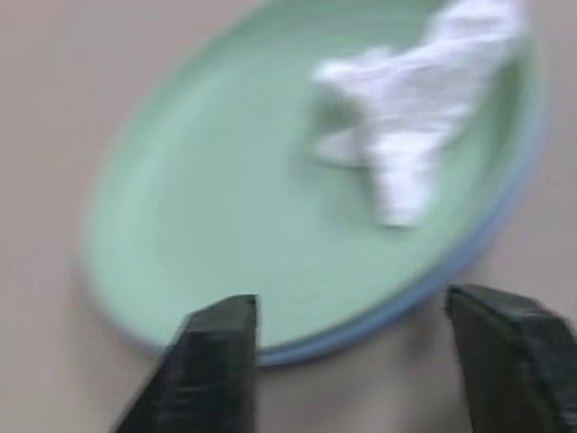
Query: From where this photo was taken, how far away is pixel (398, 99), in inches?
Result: 9 in from the camera.
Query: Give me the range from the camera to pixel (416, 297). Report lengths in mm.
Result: It's roughly 206 mm from the lens.
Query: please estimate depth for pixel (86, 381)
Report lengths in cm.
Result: Looks like 26 cm.
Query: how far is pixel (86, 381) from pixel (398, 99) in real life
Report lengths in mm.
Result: 155 mm or so.
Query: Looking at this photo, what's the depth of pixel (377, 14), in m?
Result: That's 0.30 m.
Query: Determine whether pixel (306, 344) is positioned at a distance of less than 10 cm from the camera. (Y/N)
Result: N
